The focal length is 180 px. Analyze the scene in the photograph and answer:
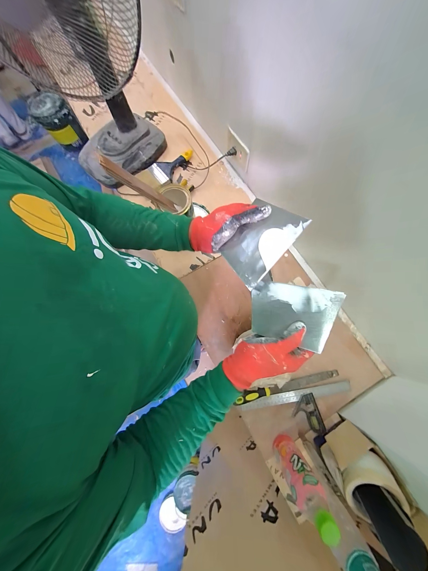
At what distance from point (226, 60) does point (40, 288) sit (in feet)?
2.979

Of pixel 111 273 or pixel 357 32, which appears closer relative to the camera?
pixel 111 273

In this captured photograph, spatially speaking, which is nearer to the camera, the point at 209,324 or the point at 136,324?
the point at 136,324

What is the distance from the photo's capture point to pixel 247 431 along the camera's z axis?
978mm

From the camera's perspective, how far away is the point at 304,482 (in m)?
0.334

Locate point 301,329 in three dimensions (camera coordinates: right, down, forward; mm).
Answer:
(136, 69, 281)

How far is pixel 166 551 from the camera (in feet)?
3.594

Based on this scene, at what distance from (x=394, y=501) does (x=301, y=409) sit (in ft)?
0.649

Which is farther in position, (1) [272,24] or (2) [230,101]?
(2) [230,101]

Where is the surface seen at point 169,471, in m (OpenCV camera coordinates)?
(-0.067, 0.280, 0.273)

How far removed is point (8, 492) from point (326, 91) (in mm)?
1148

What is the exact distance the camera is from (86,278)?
0.661 feet

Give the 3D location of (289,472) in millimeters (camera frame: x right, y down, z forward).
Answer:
(153, 376, 364)

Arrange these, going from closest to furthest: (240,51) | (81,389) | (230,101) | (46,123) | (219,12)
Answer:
(81,389) → (219,12) → (240,51) → (230,101) → (46,123)

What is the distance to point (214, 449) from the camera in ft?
3.061

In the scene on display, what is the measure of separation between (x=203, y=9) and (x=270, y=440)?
1154mm

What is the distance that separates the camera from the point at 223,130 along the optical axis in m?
0.910

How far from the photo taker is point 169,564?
1.065 m

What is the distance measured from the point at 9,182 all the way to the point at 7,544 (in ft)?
0.879

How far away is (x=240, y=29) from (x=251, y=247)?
66.1 cm

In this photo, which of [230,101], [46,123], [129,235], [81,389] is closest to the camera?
[81,389]

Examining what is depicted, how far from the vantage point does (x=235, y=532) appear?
0.531m

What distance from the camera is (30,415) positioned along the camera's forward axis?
132mm
